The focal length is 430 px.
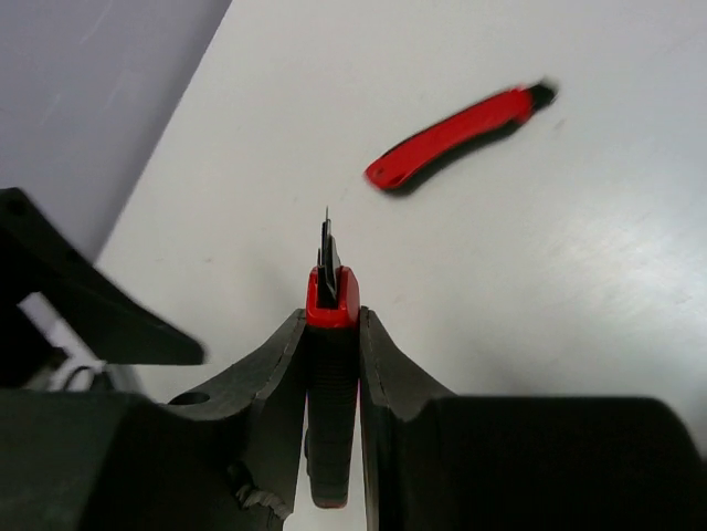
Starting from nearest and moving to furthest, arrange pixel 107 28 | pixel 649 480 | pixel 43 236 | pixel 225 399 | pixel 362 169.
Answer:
1. pixel 649 480
2. pixel 225 399
3. pixel 43 236
4. pixel 362 169
5. pixel 107 28

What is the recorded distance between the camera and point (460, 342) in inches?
12.96

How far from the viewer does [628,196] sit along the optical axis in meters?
0.28

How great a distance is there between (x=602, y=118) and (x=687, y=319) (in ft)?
0.46

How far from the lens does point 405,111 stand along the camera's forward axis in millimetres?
393

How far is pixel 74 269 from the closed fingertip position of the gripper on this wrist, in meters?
0.14

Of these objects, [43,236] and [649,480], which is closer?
[649,480]

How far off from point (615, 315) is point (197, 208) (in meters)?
0.49

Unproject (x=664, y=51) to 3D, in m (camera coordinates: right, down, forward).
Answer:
(0.201, -0.142, 0.277)

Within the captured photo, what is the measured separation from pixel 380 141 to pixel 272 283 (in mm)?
185

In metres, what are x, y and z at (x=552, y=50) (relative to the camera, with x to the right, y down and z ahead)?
(0.149, -0.166, 0.320)

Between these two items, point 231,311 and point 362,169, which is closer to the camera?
point 362,169

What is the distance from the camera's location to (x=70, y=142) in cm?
62.0

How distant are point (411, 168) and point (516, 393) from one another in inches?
7.46

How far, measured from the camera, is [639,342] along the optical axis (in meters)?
0.26

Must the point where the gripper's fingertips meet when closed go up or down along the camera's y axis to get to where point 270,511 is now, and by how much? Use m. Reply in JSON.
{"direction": "down", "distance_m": 0.025}

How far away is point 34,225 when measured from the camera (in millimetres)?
204

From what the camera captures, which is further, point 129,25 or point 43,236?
point 129,25

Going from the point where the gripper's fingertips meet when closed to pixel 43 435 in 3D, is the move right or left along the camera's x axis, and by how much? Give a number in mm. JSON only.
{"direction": "left", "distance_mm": 17}

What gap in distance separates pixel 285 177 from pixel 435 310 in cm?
23.4

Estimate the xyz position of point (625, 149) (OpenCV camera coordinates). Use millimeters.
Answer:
(179, -80, 281)

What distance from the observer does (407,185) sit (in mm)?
379

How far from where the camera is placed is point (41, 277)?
206 mm

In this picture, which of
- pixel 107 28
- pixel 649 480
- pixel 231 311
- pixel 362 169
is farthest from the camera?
pixel 107 28

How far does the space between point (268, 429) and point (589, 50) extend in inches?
13.83

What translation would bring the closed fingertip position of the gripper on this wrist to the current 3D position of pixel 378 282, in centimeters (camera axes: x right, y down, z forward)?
(2.8, -0.7, 23.2)

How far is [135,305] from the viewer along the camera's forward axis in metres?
0.21
